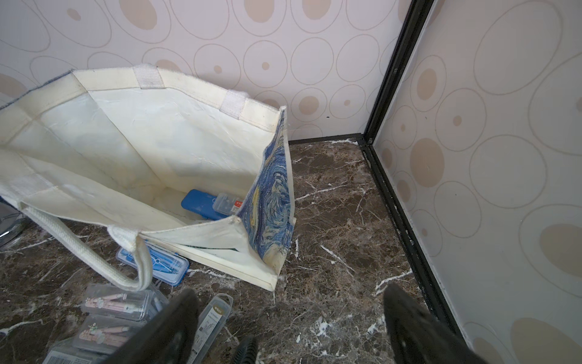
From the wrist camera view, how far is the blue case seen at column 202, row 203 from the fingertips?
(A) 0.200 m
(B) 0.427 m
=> (B) 0.427 m
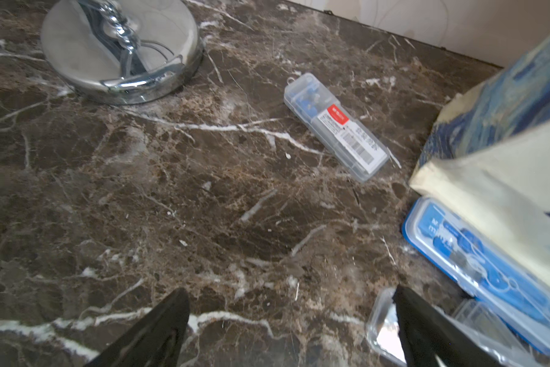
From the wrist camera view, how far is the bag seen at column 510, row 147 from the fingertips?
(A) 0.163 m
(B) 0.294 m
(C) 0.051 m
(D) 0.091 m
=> (A) 0.163 m
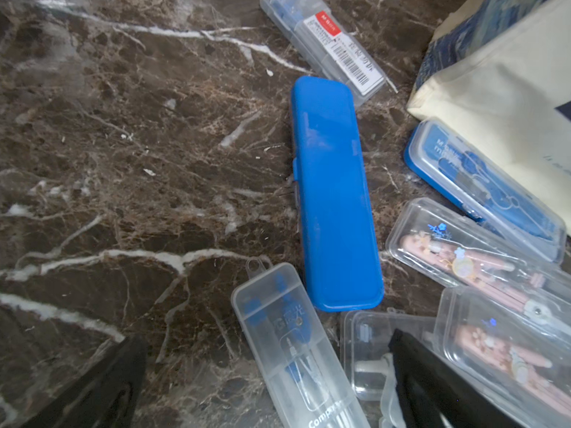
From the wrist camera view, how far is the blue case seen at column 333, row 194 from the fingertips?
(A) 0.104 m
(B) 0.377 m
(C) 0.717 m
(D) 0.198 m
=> (A) 0.104 m
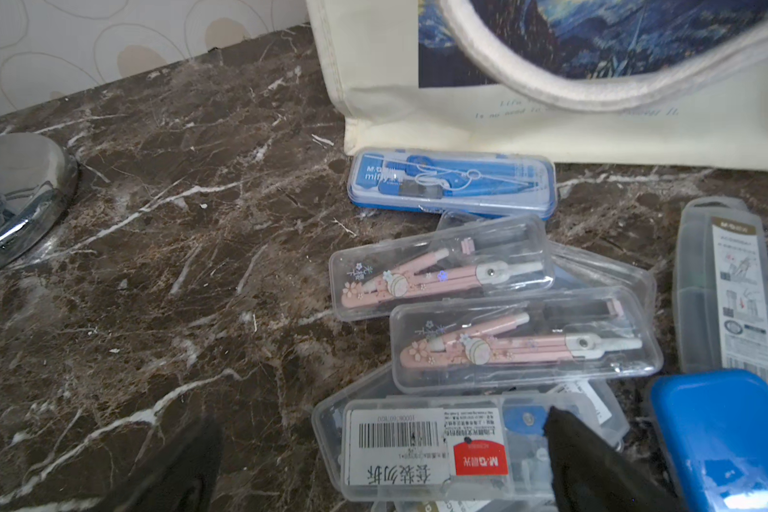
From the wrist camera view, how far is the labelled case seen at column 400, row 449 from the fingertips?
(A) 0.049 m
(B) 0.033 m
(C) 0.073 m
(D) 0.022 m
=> (C) 0.073 m
